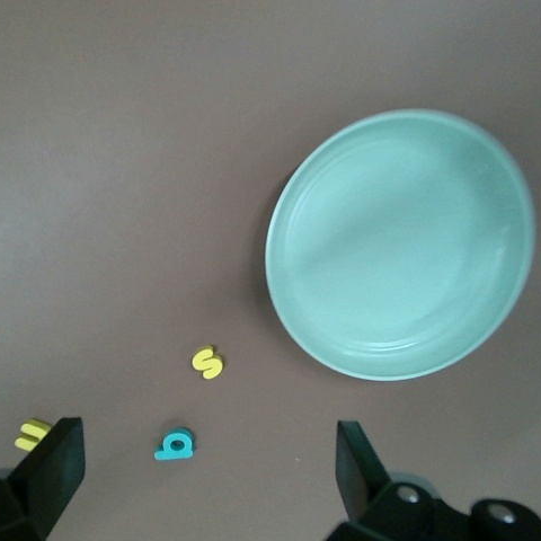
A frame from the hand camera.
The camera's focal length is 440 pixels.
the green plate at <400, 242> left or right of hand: right
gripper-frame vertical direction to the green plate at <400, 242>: up
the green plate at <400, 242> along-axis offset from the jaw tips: 0.18 m
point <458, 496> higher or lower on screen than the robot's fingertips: lower
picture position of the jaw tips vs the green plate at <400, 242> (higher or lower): lower
